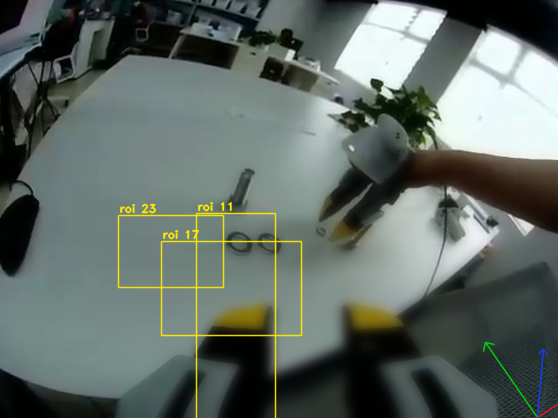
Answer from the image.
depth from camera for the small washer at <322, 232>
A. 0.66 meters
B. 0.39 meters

B

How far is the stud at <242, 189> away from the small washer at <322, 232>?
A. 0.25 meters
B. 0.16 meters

B

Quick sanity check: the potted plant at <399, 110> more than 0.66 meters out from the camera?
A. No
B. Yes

B

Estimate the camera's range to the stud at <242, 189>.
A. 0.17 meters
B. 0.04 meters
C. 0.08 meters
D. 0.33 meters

D

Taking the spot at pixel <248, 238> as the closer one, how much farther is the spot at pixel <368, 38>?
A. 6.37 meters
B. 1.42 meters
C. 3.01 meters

C

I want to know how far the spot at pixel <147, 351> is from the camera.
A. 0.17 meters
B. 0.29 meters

A

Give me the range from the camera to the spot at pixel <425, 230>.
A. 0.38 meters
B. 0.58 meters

B

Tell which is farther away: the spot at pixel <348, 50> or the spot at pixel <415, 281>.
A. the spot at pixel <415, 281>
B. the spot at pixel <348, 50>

B

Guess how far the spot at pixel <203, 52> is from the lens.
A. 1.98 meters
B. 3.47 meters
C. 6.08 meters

B

